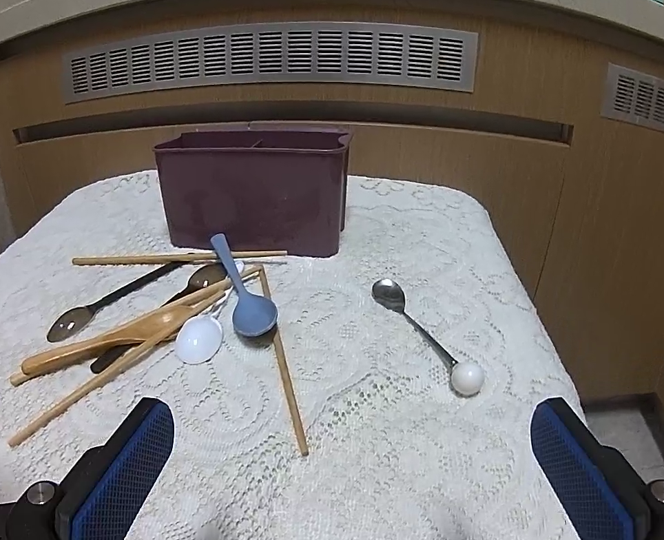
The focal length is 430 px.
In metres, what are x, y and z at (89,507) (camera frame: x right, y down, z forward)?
(-0.049, 0.046, 0.064)

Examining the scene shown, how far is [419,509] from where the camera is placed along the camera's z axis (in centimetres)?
18.9

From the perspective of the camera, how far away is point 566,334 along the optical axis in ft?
2.22

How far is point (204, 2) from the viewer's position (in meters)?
0.46

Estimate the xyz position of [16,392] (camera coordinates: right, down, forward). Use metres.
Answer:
(-0.236, 0.089, 0.242)

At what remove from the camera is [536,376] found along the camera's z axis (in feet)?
0.88

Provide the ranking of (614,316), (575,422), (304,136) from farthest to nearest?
1. (614,316)
2. (304,136)
3. (575,422)

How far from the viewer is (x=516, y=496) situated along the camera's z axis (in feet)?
0.62

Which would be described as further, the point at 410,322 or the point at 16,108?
the point at 16,108

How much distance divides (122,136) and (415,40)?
0.43 m

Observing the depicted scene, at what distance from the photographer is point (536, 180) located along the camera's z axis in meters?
0.54

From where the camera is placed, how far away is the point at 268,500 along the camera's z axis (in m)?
0.20

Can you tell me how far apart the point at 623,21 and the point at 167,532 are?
68.0 centimetres

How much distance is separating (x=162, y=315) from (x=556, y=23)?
0.56 meters

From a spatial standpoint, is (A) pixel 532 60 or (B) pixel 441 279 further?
(A) pixel 532 60

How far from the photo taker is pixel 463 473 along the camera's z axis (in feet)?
0.68

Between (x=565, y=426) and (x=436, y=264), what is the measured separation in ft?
1.03

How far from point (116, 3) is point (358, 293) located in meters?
0.50

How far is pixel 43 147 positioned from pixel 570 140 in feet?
2.69

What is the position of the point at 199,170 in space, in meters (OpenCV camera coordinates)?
(-0.124, -0.093, 0.377)

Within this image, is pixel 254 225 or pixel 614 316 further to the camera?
pixel 614 316

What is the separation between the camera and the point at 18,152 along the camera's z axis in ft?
1.90

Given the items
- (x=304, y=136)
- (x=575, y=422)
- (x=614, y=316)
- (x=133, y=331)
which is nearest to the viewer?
(x=575, y=422)
